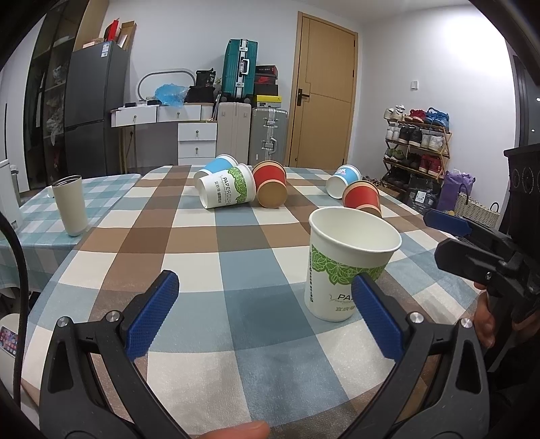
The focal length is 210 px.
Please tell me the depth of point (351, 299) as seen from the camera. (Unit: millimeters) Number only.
156
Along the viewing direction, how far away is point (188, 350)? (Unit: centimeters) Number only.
13.8
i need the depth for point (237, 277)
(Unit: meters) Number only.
0.232
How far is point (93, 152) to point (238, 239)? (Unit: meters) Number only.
1.943
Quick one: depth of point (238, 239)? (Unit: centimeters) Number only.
30.4
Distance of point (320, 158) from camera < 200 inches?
Yes
